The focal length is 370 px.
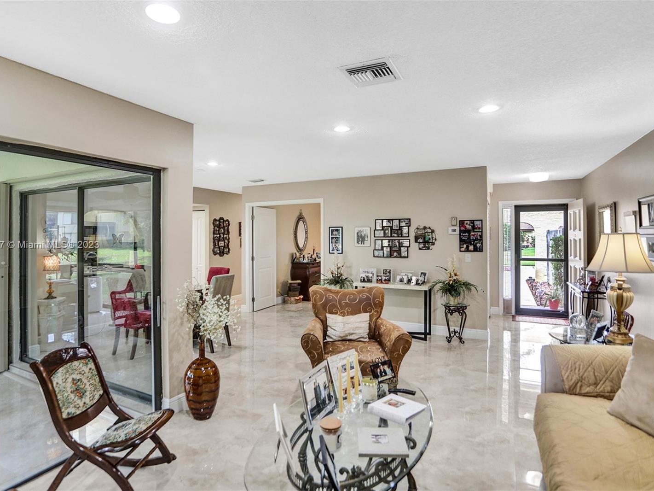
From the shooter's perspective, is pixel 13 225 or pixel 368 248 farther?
pixel 368 248

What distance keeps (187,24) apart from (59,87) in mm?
1152

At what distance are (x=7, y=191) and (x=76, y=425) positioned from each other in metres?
1.47

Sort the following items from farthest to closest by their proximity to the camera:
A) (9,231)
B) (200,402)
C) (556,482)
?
(200,402) > (9,231) > (556,482)

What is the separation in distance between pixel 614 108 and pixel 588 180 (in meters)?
3.57

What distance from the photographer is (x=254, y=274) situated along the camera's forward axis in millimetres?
7365

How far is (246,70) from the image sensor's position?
2.27 metres

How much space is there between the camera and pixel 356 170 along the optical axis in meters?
5.71

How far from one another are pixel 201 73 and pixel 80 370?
198 centimetres

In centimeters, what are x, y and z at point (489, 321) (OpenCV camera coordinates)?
(251, 118, 583)

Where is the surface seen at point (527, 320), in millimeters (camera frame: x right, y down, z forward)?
(3529, 1325, 6629)

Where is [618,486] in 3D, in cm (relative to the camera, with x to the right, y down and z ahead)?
(120, 99, 156)

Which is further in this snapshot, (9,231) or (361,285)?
(361,285)

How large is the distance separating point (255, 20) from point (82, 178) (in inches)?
69.6

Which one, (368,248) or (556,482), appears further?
(368,248)

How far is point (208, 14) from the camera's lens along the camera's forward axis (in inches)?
66.8

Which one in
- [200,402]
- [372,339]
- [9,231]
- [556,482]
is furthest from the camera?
[372,339]

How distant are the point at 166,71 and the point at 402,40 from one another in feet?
4.61

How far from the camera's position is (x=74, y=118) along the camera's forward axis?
7.83 feet

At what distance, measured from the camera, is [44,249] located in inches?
96.2

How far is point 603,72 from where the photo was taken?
7.65ft

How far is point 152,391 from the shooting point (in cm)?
308

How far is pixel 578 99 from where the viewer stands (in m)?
2.78
